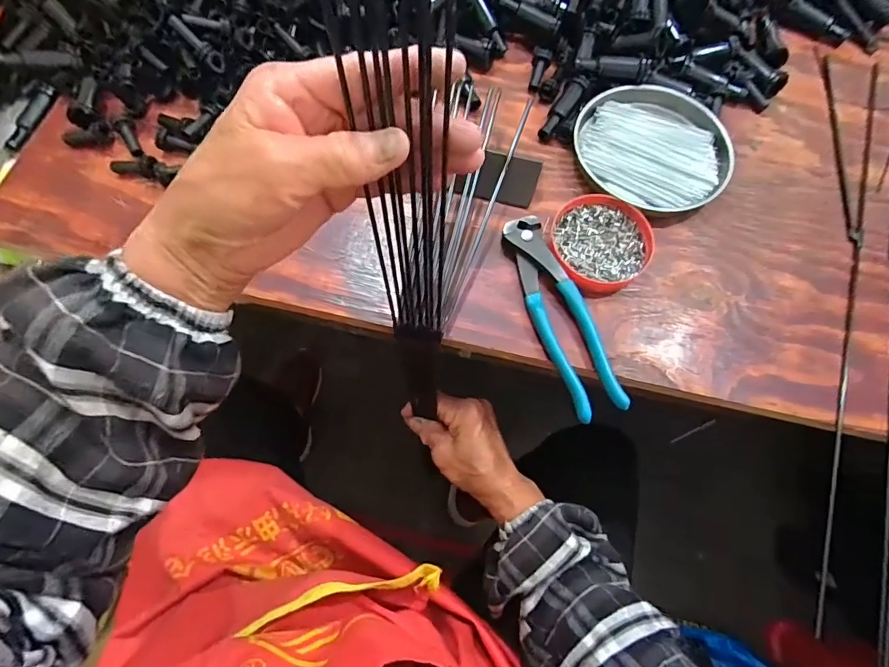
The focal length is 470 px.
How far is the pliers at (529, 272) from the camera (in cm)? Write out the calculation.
Opposite edges: (529, 216), (620, 409)
True size parallel to the image plane ≈ 16.3 cm
Size in the image = √((620 - 529)² + (409 - 216)²) = 213 px
Depth = focal length · true size / size in the image = 470 · 16.3 / 213 = 36.0 cm
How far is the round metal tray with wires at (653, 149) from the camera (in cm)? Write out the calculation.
Opposite edges: (573, 147), (733, 147)
True size parallel to the image plane ≈ 14.1 cm
Size in the image = 733 - 573 = 160 px
Depth = focal length · true size / size in the image = 470 · 14.1 / 160 = 41.4 cm
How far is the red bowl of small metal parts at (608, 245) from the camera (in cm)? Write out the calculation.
Opposite edges: (549, 245), (654, 245)
True size parallel to the image plane ≈ 8.6 cm
Size in the image = 654 - 549 = 105 px
Depth = focal length · true size / size in the image = 470 · 8.6 / 105 = 38.5 cm
